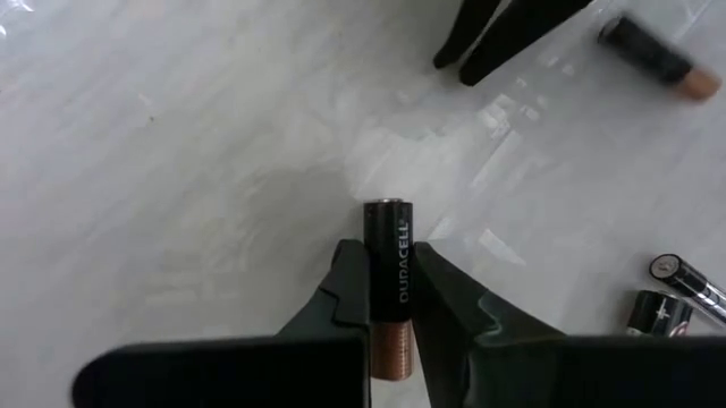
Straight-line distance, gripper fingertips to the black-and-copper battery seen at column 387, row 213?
20 millimetres
